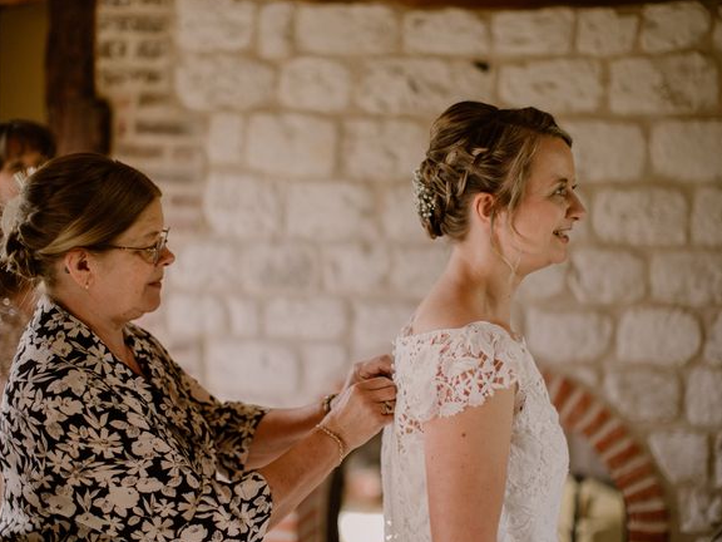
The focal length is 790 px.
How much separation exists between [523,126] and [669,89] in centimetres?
163

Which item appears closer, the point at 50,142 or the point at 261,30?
the point at 50,142

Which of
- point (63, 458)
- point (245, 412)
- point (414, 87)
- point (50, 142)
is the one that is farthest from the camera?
point (414, 87)

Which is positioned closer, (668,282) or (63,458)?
(63,458)

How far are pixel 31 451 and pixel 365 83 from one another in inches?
80.3

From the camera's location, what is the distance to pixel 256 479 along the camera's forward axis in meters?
1.54

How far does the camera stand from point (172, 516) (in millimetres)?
1418

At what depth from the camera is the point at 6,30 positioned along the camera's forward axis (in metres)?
3.46

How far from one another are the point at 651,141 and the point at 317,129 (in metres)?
1.24

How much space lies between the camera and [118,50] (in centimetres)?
316

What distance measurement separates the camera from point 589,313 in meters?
2.96

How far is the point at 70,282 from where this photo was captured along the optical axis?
157 cm

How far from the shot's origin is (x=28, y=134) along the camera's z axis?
239cm

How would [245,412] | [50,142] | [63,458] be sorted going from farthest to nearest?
1. [50,142]
2. [245,412]
3. [63,458]

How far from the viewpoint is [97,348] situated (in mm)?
1539

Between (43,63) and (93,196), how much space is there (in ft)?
7.61

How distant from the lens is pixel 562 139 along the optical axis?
5.09ft

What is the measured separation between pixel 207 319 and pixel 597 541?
6.32 ft

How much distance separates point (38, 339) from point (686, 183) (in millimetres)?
2311

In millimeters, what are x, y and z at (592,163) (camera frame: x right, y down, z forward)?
(855, -396, 2938)

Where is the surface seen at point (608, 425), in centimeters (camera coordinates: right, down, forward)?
(92, 58, 296)

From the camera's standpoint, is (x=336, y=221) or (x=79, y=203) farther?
(x=336, y=221)

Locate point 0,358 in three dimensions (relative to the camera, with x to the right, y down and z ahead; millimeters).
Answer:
(-1032, 250, 2250)
